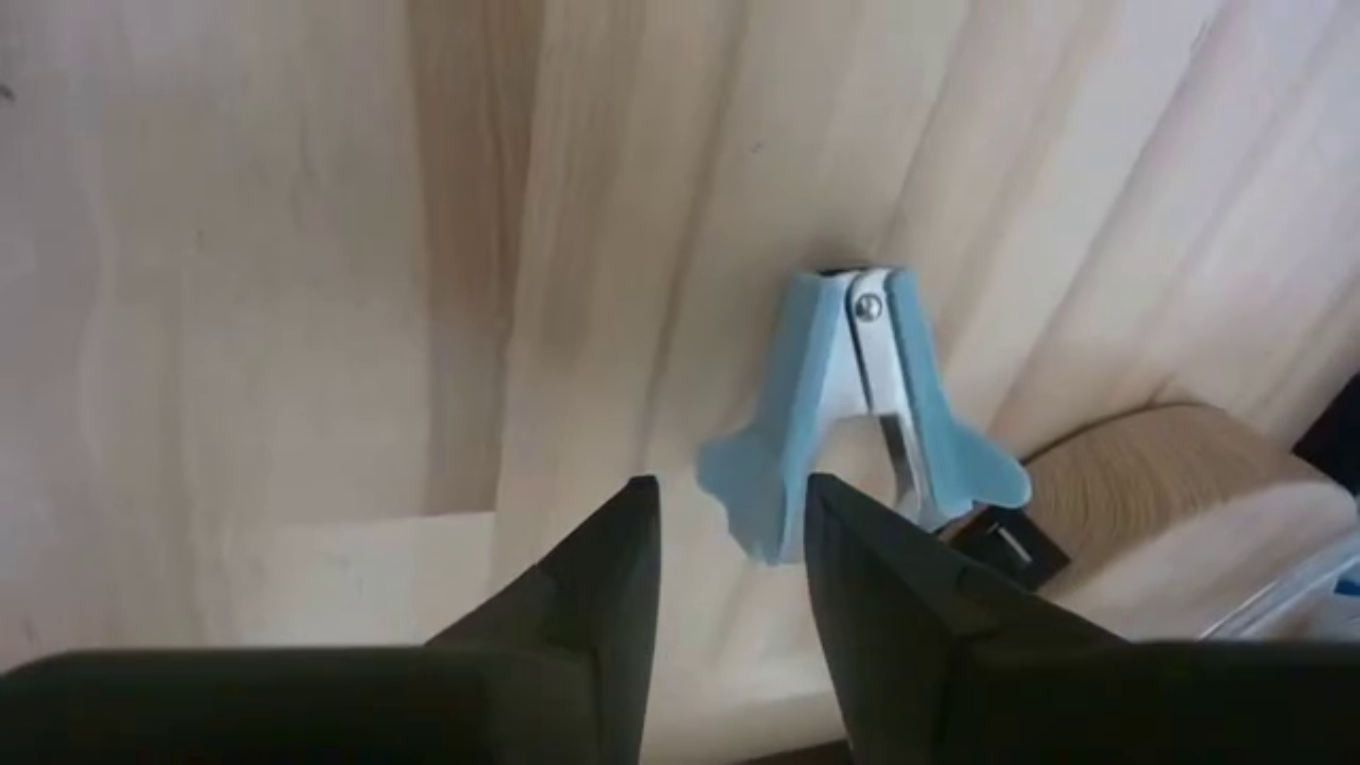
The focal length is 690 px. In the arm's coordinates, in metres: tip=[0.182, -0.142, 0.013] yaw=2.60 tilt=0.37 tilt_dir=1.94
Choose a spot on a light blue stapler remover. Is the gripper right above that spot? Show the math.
Light blue stapler remover: at (853, 360)
Going straight down, the gripper lands at: (691, 414)
Gap right in the image ≈ 0.024 m
Gap up in the image ≈ 0.017 m
Image right, in the arm's axes = (cos(yaw), sin(yaw)) = (cos(2.60), sin(2.60)) = (-0.857, 0.516)
Image up, in the arm's axes = (-sin(yaw), cos(yaw)) = (-0.516, -0.857)
Move = gap right * image right + gap up * image up = 0.024 * (-0.857, 0.516) + 0.017 * (-0.516, -0.857) = (-0.029, -0.002) m
New position = tip + move = (0.182, -0.142) + (-0.029, -0.002) = (0.153, -0.144) m
Distance to move = sqrt((-0.029)^2 + (-0.002)^2) = 0.029 m
Lined up (within 0.02 m)? 0.029 >= 0.02, so no
